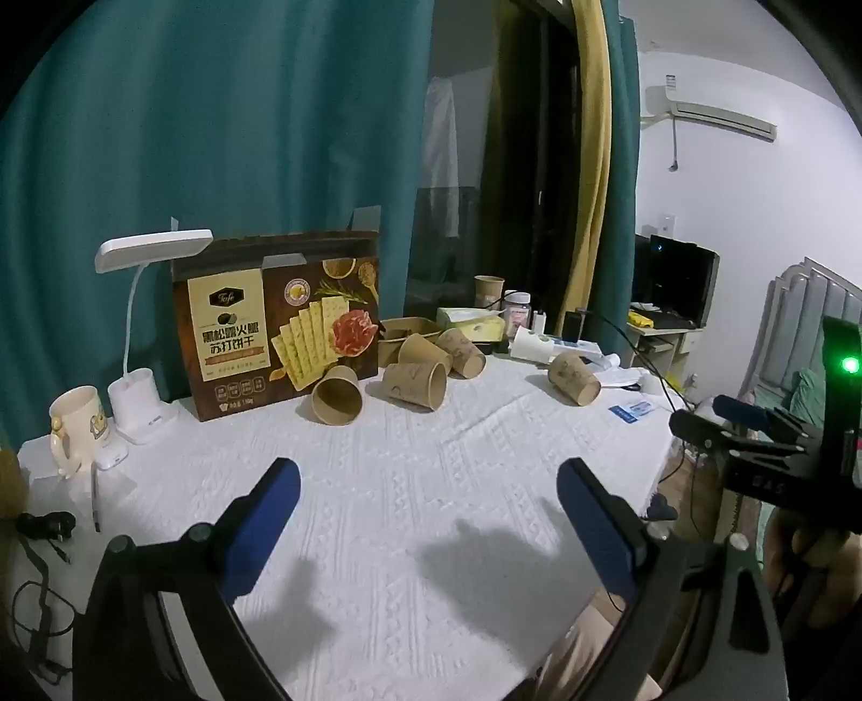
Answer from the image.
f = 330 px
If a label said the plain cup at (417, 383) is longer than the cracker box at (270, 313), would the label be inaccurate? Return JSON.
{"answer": "yes"}
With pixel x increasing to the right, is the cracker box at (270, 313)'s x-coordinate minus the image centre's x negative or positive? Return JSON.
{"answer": "negative"}
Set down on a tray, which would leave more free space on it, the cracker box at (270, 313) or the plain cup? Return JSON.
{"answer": "the plain cup"}
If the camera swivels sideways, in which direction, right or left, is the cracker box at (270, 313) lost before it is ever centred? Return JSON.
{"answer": "right"}
